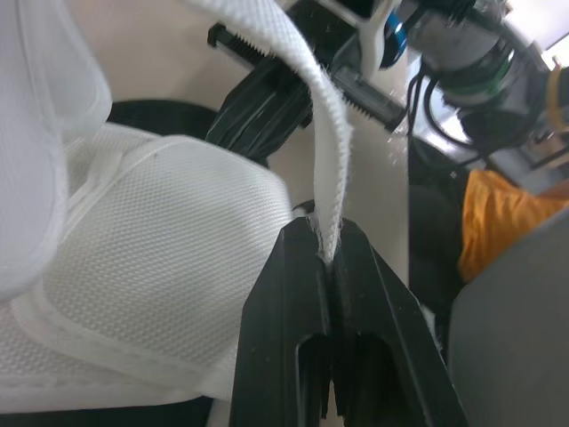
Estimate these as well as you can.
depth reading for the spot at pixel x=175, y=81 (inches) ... 8
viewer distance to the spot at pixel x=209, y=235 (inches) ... 4
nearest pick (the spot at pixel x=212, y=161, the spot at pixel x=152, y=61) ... spot at pixel x=212, y=161
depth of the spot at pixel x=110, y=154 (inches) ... 5
